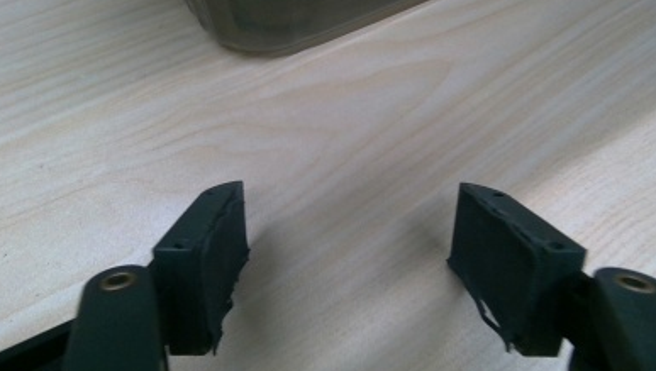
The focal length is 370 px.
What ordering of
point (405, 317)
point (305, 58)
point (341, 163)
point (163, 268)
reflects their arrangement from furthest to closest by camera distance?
point (305, 58) → point (341, 163) → point (405, 317) → point (163, 268)

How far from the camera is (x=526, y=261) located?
6.4cm

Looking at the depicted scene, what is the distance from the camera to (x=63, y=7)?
0.155 m

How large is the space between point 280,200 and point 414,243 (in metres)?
0.043

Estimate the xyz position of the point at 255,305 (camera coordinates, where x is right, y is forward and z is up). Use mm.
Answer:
(-20, 101, -33)

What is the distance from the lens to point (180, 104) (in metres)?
0.132

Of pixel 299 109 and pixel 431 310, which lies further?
pixel 299 109

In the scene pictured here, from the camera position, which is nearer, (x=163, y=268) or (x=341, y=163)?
(x=163, y=268)

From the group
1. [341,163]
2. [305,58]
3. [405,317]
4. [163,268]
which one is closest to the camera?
[163,268]

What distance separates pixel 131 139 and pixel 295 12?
7.3cm

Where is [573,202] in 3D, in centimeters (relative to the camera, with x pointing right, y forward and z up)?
(7.9, 12.0, -0.6)

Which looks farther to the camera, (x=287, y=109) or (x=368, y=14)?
(x=368, y=14)

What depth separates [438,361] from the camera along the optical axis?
0.096 metres

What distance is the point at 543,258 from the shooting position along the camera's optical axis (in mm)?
61

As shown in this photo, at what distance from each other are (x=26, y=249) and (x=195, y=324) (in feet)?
0.252

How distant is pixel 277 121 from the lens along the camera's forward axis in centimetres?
13.0

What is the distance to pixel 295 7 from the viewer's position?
0.132 metres

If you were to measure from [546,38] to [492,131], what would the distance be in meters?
0.058

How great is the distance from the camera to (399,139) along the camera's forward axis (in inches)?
5.05

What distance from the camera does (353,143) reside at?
127 mm

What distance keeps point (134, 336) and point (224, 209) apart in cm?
3.6

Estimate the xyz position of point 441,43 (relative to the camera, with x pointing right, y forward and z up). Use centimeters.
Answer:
(4.6, 15.1, 5.8)

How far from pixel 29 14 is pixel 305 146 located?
134 mm
